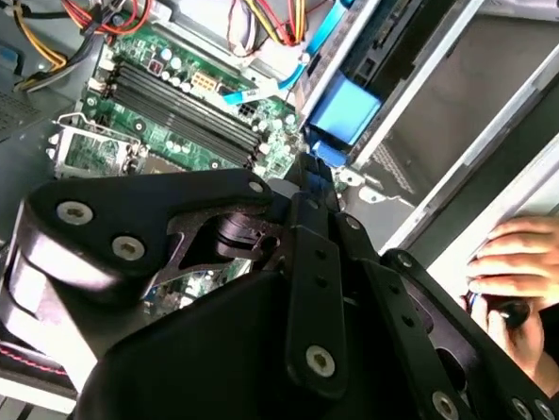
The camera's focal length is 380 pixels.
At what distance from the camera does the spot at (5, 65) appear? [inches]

Approximately 12.5in.

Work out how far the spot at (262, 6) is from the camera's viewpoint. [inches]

Somewhere near 9.2in.

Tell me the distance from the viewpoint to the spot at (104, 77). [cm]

I'd say 29.5cm.

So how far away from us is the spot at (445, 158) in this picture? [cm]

Its depth is about 23.8cm.

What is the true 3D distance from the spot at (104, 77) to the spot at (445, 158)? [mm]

They're about 263mm apart.

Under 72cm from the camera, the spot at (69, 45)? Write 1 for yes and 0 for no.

1

